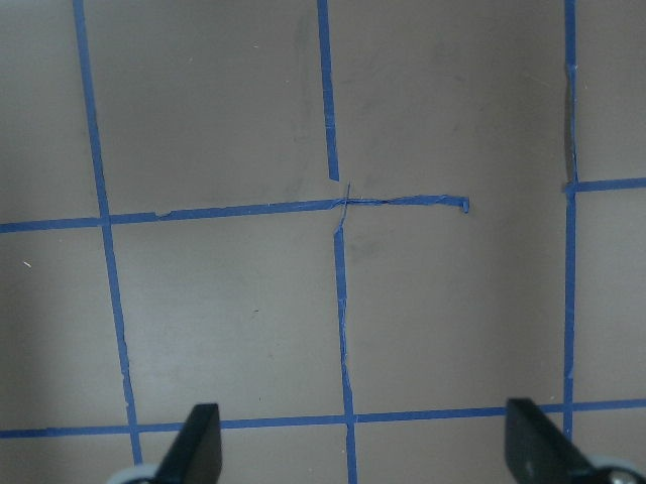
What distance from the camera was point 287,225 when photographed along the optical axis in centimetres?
48.9

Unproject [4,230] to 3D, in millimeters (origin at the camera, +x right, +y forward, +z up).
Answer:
(-342, 499, 14)

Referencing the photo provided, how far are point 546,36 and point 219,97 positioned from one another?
1.068 ft

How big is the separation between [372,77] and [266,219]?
0.585 feet

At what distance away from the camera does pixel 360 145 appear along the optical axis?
474 millimetres

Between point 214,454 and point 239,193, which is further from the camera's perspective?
point 239,193

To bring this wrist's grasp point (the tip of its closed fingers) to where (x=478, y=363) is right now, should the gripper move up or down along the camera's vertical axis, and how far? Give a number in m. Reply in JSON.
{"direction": "down", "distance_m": 0.072}

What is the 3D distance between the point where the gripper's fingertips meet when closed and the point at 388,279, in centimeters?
33.9

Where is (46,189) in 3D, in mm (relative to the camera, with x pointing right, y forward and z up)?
(-291, 491, 58)

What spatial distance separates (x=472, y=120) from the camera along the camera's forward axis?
1.532 feet

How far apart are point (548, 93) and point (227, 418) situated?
1.580ft

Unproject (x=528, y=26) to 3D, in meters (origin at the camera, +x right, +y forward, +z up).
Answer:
(0.198, 0.452, 0.210)

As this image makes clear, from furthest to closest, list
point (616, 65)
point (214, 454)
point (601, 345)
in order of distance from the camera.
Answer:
1. point (601, 345)
2. point (616, 65)
3. point (214, 454)

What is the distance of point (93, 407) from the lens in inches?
20.79

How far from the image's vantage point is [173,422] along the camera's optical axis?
52.8cm

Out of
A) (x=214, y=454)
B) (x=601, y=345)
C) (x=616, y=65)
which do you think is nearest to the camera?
(x=214, y=454)

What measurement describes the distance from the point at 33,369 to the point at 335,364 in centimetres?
33.8

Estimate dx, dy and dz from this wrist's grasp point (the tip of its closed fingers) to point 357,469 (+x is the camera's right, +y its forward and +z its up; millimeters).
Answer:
(26, 369, -198)

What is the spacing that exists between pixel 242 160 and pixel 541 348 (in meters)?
0.373

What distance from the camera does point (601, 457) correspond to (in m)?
0.518

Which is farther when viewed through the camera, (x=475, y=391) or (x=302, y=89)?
(x=475, y=391)

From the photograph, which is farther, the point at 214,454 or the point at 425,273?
the point at 425,273

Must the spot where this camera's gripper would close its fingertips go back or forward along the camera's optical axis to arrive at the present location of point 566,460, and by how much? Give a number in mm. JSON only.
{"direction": "back", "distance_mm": 50}

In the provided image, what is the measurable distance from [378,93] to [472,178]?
12.9 cm

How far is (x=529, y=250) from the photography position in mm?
485

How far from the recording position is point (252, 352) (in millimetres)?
512

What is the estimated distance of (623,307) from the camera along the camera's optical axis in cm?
49.1
